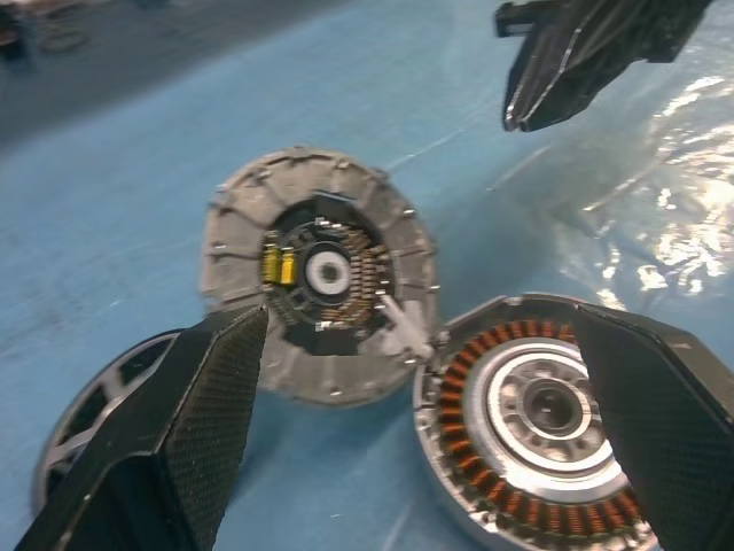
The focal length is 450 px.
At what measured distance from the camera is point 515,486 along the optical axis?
0.459 feet

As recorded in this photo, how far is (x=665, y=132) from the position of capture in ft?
0.968

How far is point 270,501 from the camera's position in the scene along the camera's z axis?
16.9 centimetres

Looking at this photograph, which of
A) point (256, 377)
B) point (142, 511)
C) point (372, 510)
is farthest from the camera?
point (372, 510)

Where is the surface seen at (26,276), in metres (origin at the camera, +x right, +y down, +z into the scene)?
(-0.202, -0.001, 0.259)

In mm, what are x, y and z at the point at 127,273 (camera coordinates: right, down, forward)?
(-137, -2, 252)

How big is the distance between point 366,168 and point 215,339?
0.108 m

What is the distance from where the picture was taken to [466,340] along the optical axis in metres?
0.174

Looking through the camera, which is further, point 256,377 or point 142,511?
point 256,377

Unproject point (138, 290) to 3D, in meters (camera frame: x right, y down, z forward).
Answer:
(-0.127, 0.007, 0.243)

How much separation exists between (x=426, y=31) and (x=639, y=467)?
17.29 inches

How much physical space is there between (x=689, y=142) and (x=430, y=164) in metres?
0.168

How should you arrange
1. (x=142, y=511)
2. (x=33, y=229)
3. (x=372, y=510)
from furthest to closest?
(x=33, y=229), (x=372, y=510), (x=142, y=511)

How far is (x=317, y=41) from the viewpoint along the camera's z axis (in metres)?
0.425

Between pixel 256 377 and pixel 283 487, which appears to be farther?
pixel 283 487

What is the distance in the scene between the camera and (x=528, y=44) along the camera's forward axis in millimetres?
145

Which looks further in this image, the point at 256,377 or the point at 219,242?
the point at 219,242

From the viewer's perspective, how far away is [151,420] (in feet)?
0.204

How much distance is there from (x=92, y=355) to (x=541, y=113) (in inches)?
8.83

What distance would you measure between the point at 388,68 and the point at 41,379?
33.3 centimetres

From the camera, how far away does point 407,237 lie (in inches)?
6.83

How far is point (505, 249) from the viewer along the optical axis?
24.0 centimetres

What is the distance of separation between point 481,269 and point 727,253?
0.408 ft
